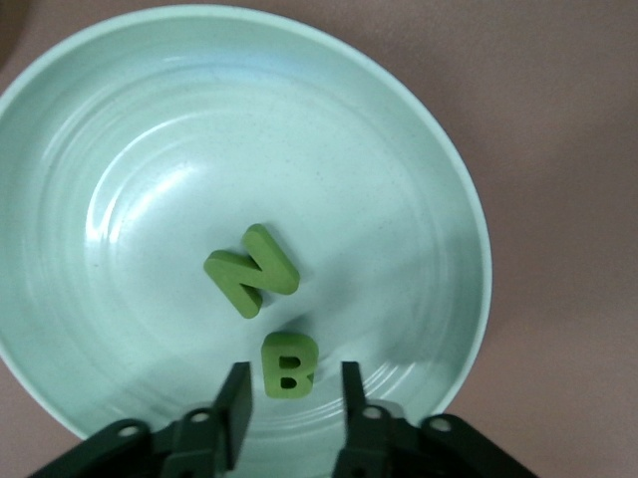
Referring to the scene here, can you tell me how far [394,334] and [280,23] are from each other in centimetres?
12.6

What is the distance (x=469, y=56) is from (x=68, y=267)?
7.18 inches

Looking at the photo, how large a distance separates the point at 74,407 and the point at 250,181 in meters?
0.129

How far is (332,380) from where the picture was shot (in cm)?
18.1

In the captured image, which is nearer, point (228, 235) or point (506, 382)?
point (228, 235)

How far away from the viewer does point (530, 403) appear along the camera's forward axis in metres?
0.185

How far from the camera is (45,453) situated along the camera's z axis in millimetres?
217

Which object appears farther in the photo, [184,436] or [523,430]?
[523,430]

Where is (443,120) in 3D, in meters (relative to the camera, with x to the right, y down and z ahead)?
(0.046, -0.046, 0.146)

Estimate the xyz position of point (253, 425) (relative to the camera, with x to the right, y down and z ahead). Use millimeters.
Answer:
(-34, 93, 192)

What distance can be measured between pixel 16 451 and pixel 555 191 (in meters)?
0.307

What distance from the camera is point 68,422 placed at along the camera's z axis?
0.167m

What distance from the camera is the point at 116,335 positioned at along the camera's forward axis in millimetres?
177

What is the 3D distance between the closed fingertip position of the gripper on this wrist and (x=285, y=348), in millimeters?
15

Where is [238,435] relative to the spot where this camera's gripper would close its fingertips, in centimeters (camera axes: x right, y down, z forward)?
(-1.8, 0.9, -3.0)

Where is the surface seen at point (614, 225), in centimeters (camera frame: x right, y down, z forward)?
(11.9, -0.6, 15.5)

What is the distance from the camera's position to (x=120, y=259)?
0.547 feet

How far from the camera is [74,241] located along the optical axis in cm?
16.2

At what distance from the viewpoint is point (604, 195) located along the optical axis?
0.151 m

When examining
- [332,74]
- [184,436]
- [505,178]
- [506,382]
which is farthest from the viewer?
[506,382]

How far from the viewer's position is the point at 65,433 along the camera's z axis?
21.1 centimetres

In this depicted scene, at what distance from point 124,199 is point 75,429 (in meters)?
0.105

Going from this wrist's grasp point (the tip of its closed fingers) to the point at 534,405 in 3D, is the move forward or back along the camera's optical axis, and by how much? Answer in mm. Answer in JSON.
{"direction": "forward", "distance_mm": 21}

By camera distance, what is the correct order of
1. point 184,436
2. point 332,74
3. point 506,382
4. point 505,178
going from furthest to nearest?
point 506,382 → point 505,178 → point 332,74 → point 184,436

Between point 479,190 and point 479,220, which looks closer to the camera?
point 479,220

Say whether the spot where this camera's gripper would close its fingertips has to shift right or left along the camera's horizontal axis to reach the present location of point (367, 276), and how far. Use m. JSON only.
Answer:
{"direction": "right", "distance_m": 0.030}

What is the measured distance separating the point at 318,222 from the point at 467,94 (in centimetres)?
7.4
